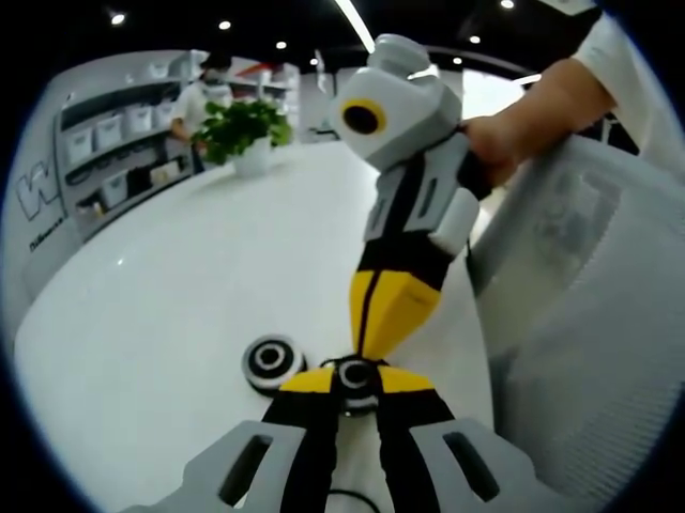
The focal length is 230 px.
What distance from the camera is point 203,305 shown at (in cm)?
19.4

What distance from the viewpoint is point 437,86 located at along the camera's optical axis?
3.75 inches

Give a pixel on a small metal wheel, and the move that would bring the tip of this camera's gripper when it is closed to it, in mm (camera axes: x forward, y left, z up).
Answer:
(353, 374), offset (3, 1, -5)

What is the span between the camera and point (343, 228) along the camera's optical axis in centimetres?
31.7

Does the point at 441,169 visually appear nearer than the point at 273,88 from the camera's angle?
Yes

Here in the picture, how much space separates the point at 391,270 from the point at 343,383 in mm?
66

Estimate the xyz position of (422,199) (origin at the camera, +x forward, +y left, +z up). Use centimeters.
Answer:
(11.1, -3.7, 3.3)

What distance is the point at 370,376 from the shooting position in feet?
0.372

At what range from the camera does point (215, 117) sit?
0.560 metres

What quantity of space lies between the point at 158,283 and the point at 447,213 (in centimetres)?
32.5

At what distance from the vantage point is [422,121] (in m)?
0.102

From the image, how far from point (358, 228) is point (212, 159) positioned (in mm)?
634

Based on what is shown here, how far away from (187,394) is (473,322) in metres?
0.235

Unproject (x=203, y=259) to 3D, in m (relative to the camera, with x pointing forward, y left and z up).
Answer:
(0.265, 0.199, 0.004)

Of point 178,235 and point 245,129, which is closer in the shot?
point 178,235

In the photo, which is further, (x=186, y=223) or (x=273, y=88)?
(x=273, y=88)

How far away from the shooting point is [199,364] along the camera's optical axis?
13.7 centimetres

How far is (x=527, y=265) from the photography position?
0.176 metres
